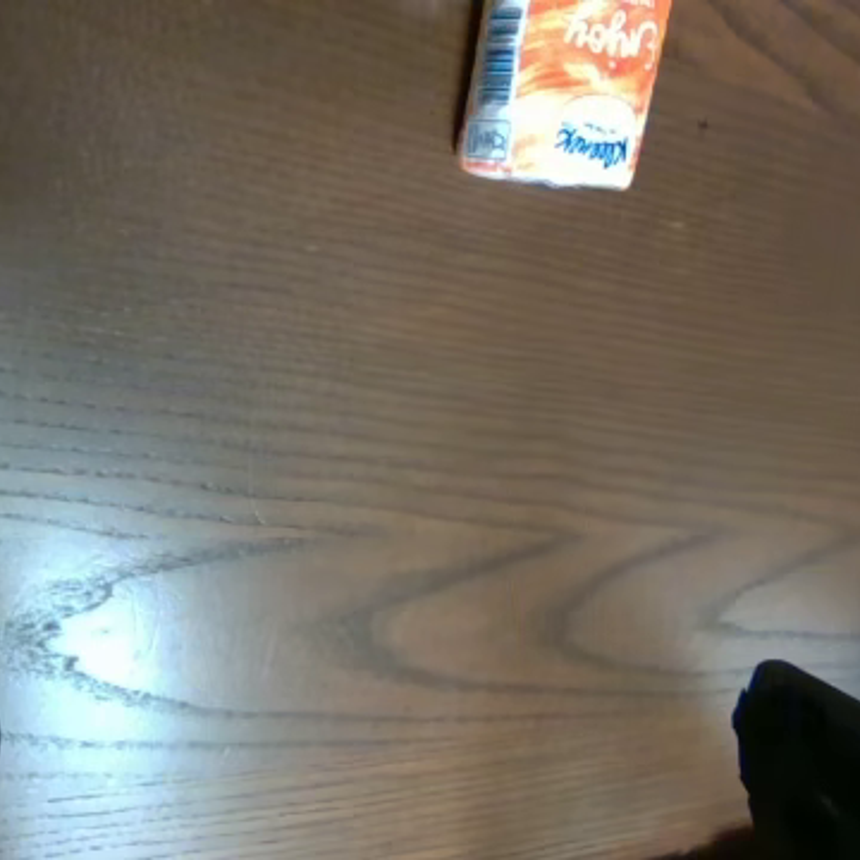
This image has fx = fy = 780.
<question>how much left or right till im lined up with the orange packet
(Unit: cm) Spell it out.</question>
<answer>right six centimetres</answer>
<question>how far forward must the claw go to be level with the orange packet
(Unit: cm) Spell it out.</question>
<answer>eighteen centimetres</answer>
